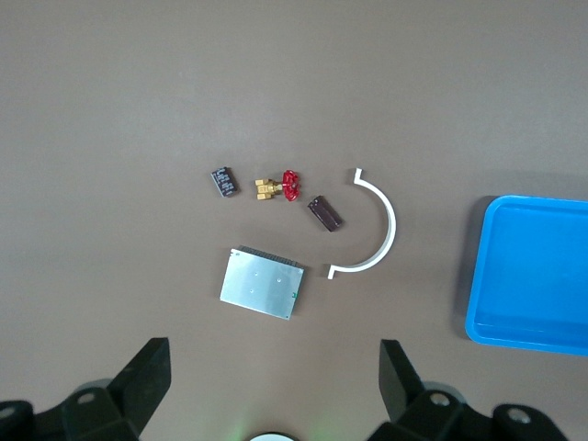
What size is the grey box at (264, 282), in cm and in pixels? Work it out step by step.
True size ~ 13.2 cm
Endpoints: (226, 271), (298, 292)
Size in the image = sqrt((298 - 226)**2 + (292 - 271)**2) = 75 px
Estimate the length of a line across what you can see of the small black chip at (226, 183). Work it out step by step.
True size ~ 5.0 cm
Endpoints: (219, 168), (231, 195)
Size in the image = sqrt((231 - 219)**2 + (195 - 168)**2) = 30 px
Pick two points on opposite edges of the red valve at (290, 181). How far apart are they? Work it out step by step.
True size ~ 5.0 cm
Endpoints: (290, 170), (290, 200)
Size in the image = 200 - 170 = 30 px
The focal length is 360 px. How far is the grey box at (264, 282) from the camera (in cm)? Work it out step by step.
Depth = focal length * true size / size in the image = 360 * 13.2 / 75 = 63.4 cm
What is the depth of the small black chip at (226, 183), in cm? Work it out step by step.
Depth = focal length * true size / size in the image = 360 * 5.0 / 30 = 60.0 cm
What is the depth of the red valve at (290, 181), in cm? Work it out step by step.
Depth = focal length * true size / size in the image = 360 * 5.0 / 30 = 60.0 cm
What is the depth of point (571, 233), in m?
0.603
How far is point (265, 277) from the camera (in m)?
0.621
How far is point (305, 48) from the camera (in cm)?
59.0
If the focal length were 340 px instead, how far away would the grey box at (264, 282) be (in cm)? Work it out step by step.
Depth = focal length * true size / size in the image = 340 * 13.2 / 75 = 59.8 cm
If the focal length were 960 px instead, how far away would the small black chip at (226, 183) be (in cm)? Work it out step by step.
Depth = focal length * true size / size in the image = 960 * 5.0 / 30 = 160.0 cm
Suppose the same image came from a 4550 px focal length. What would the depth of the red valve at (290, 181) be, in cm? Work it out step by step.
Depth = focal length * true size / size in the image = 4550 * 5.0 / 30 = 758.3 cm
